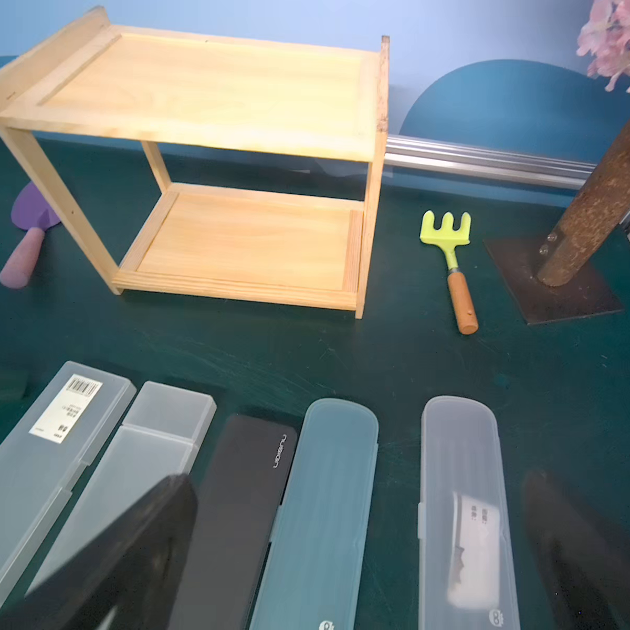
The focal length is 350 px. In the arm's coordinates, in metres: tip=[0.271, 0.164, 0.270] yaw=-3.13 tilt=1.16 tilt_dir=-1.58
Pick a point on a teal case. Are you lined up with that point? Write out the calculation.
Teal case: at (307, 596)
Spot straight below the gripper: (335, 576)
Error right in the image ≈ -0.022 m
Error up in the image ≈ -0.012 m
Image right, in the arm's axes = (cos(yaw), sin(yaw)) = (cos(-3.13), sin(-3.13)) = (-1.000, -0.012)
Image up, in the arm's axes = (-sin(yaw), cos(yaw)) = (0.012, -1.000)
Move = error right · image right + error up · image up = -0.022 · (-1.000, -0.012) + (-0.012) · (0.012, -1.000) = (0.022, 0.012) m
New position = tip + move = (0.271, 0.164) + (0.022, 0.012) = (0.293, 0.176) m
Distance to move = √(0.022² + 0.012²) = 0.025 m
Lined up (within 0.02 m)? 0.025 ≥ 0.02, so no
